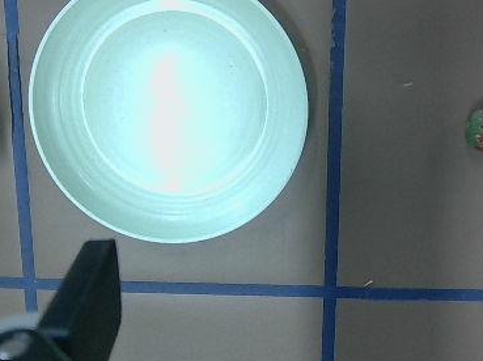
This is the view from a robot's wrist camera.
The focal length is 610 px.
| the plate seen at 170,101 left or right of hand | left |
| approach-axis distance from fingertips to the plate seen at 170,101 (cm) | 28.4 |
